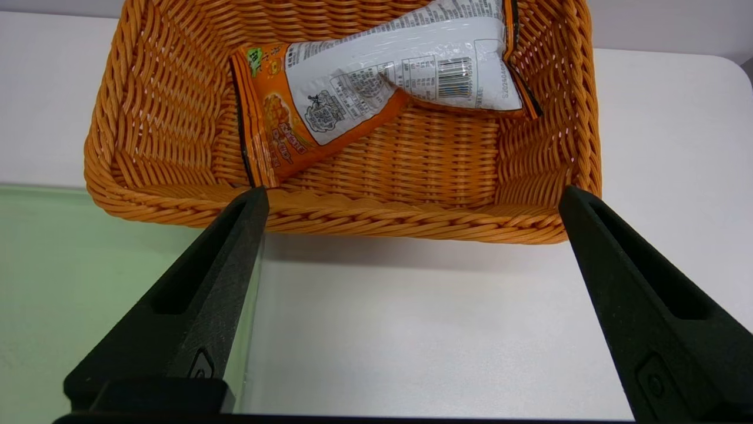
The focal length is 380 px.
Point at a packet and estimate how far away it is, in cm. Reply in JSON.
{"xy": [320, 89], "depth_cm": 23.9}
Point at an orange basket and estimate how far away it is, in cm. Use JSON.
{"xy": [450, 175], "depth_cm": 29.4}
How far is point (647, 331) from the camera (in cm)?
7.5
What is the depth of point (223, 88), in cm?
30.3
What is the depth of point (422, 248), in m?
0.295
